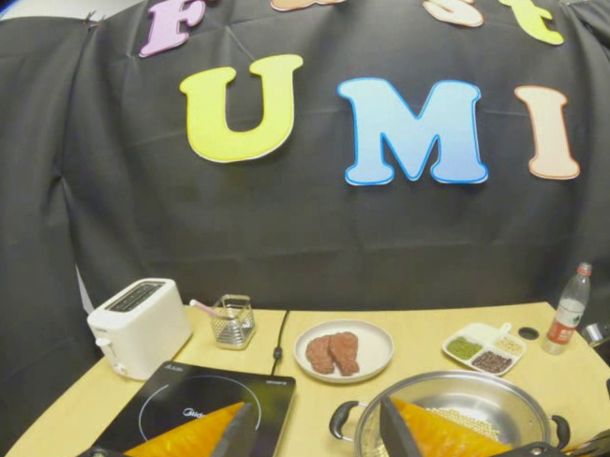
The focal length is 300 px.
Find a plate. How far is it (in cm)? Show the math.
Location: (376, 344)
Edges: (294, 351), (393, 351)
Apparent size = 393 - 294 = 99 px
Actual size ≈ 21.9 cm
Depth = focal length * actual size / apparent size = 300 * 21.9 / 99 = 66.4 cm
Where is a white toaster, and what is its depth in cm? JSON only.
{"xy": [138, 322], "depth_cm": 51.9}
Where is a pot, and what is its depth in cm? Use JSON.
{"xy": [471, 395], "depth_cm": 41.6}
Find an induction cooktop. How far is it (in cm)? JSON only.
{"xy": [188, 390], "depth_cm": 45.7}
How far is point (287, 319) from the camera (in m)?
0.806
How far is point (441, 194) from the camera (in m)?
0.714
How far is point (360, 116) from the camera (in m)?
0.666
